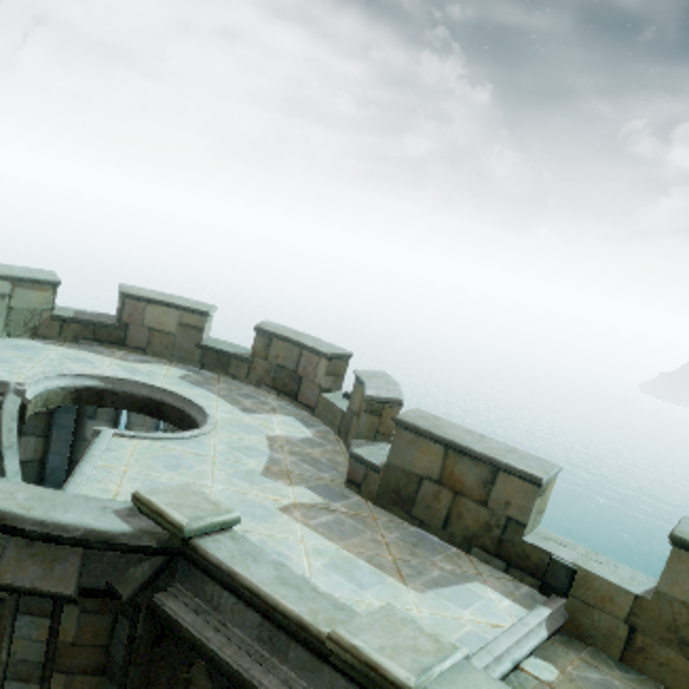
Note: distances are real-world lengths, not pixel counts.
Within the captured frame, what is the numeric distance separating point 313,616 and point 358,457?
4265 millimetres

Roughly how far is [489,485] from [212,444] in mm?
4616

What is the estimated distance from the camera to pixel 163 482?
9154mm

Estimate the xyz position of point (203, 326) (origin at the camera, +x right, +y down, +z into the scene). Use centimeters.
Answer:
(-346, -34, 1631)

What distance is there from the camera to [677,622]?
318 inches

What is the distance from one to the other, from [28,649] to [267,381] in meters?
9.11

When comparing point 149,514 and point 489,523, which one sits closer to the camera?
point 149,514

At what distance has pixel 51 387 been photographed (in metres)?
12.5

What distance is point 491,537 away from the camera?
940 centimetres

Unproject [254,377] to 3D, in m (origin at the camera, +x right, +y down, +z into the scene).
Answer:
(-2.19, 0.88, 16.04)

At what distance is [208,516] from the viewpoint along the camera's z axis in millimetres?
7601

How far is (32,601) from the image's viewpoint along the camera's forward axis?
725 cm

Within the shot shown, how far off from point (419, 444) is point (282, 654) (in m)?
4.11

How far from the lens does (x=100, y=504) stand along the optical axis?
772cm

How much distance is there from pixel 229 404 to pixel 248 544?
6.47 meters

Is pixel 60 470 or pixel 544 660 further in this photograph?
pixel 60 470

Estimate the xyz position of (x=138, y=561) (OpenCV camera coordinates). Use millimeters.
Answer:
(-2415, 2564, 7538)

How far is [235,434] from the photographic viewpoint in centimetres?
1213

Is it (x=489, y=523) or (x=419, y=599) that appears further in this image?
(x=489, y=523)

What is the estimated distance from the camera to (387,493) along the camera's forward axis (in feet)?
34.0

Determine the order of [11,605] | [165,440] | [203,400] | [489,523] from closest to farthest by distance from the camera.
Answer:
[11,605], [489,523], [165,440], [203,400]

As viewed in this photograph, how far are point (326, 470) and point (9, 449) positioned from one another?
5358 mm

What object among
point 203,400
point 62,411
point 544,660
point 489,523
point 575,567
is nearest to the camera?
point 544,660
